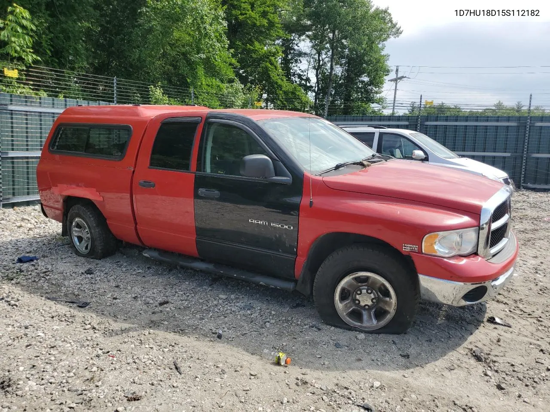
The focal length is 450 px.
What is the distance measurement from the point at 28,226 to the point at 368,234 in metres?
6.64

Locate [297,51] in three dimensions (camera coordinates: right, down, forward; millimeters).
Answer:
(1886, -13163, 38281)

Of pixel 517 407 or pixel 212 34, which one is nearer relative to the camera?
pixel 517 407

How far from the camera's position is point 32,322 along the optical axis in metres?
4.10

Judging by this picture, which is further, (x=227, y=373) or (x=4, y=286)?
(x=4, y=286)

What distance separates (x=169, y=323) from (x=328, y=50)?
36049 millimetres

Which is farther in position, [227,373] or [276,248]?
[276,248]

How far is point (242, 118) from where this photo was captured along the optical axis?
436cm

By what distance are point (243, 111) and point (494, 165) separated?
500 inches

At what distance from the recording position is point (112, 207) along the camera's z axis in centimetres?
532

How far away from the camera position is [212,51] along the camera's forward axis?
20.9 metres

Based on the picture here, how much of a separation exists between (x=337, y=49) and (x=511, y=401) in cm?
3644

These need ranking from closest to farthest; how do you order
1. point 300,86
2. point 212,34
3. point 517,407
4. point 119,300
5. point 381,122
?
point 517,407
point 119,300
point 381,122
point 212,34
point 300,86

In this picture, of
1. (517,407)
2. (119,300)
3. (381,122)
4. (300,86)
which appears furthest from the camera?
(300,86)

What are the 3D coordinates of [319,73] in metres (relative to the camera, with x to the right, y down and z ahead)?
(3.73, -11.24, 38.09)

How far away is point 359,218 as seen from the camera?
11.7 feet

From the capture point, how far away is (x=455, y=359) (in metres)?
3.42

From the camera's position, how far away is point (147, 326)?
4.02 meters

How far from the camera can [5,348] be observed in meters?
3.63

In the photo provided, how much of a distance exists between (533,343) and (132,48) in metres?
20.6

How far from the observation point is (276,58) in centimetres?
3244

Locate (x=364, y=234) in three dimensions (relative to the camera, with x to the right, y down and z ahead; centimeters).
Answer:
(71, 23, 358)

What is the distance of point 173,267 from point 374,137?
19.6 feet
